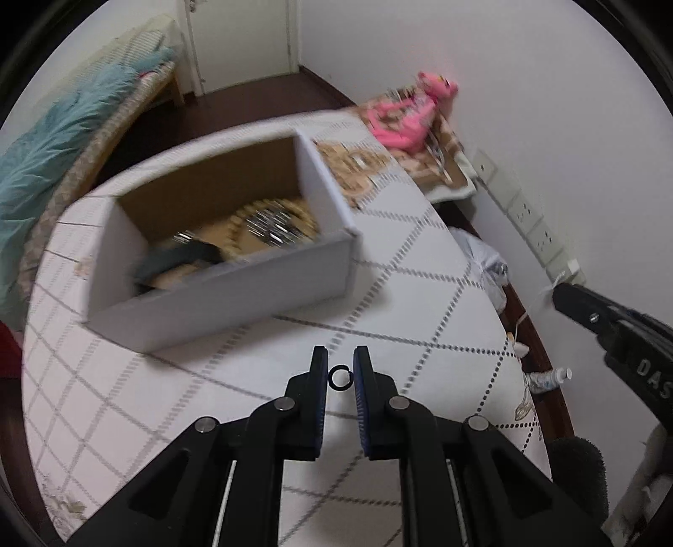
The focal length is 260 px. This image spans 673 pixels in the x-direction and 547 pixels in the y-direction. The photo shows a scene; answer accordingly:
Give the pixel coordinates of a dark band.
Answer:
(181, 256)

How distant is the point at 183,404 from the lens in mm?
145

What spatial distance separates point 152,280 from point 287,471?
0.148 metres

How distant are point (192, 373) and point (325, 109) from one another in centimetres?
155.6

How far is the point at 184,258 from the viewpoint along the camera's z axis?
144 mm

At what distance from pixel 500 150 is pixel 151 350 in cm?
76.4

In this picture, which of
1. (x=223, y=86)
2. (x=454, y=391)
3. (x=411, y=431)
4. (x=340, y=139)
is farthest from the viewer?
(x=223, y=86)

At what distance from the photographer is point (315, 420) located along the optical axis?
0.071 metres

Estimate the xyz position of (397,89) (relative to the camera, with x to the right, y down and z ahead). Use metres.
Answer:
(0.231, -0.774, 0.779)

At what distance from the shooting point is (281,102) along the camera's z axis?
1.327m

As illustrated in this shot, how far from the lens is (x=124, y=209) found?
0.164 meters

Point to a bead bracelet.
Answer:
(239,219)

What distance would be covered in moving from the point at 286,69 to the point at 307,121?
2180 millimetres

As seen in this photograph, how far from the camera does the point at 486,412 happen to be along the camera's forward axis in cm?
14.8

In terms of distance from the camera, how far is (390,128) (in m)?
0.723

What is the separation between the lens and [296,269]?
13.9cm

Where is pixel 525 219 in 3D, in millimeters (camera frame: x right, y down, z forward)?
(465, -167, 502)

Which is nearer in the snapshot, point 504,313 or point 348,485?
point 348,485

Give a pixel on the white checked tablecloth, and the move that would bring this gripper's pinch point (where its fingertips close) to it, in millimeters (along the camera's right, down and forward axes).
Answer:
(420, 311), offset (62, -16, 55)

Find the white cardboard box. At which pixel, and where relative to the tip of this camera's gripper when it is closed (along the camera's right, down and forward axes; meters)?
(235, 294), offset (-0.058, -0.030, 0.008)

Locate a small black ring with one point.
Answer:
(340,376)
